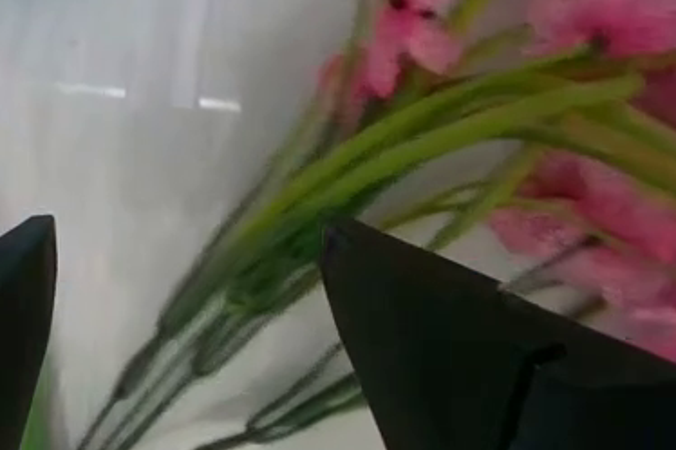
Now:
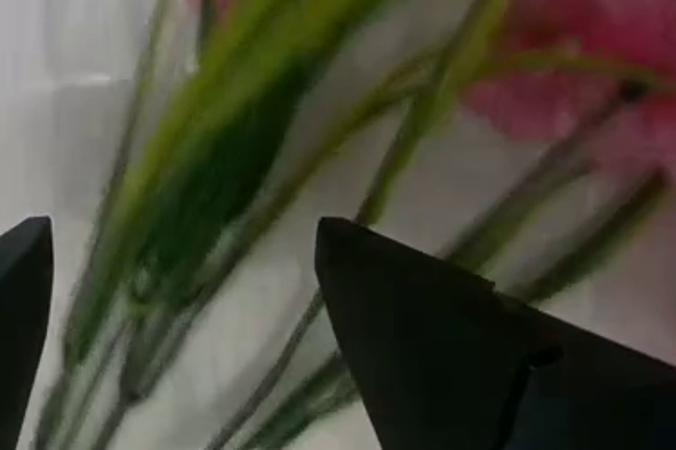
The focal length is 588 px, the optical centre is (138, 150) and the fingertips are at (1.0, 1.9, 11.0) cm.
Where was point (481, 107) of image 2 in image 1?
[495, 227]
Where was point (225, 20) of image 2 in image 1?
[346, 139]
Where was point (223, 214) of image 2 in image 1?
[305, 257]
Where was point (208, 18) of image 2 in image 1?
[334, 126]
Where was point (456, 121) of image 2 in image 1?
[476, 232]
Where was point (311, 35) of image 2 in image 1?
[402, 164]
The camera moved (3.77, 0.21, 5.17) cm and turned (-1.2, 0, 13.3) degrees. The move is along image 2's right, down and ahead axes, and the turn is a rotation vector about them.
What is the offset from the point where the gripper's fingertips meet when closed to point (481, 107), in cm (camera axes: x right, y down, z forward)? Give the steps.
In image 1: (495, 227)
Lens distortion: small, but the parallax is too slight for a reliable depth
Depth ≈ 11.1 cm
Right of the camera = (x - centre x) × depth / focal length = (481 - 138) × 11.1 / 588 = 6.5 cm
Down from the camera = (y - centre y) × depth / focal length = (107 - 150) × 11.1 / 588 = -0.8 cm
From the fingertips = (right, down, depth) - fingertips = (6.5, -0.8, 11.1) - (1.0, 1.9, 11.0) = (5.5, -2.7, 0.1) cm
Between the fingers? no
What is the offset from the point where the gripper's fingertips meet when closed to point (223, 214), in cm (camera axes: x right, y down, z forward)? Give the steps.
In image 1: (305, 257)
Lens distortion: small
Corrected for the turn = (305, 257) rotated by (1.2, 0, -13.3) degrees = (323, 203)
Disparity in x = 323 - 223 = 100 px
Pixels from centre = 323 - 138 = 185 px
Depth = (focal length × move right - pixels from centre × move ahead) / disparity = (588 × 3.77 - 185 × 5.17) / 100 = (2216.76 - 956.45) / 100 = 1260.31 / 100 = 12.6 cm
Right of the camera = (x - centre x) × depth / focal length = (223 - 138) × 12.6 / 588 = 1.8 cm
Down from the camera = (y - centre y) × depth / focal length = (214 - 150) × 12.6 / 588 = 1.4 cm
From the fingertips = (right, down, depth) - fingertips = (1.8, 1.4, 12.6) - (1.0, 1.9, 11.0) = (0.8, -0.5, 1.6) cm
Between the fingers? no
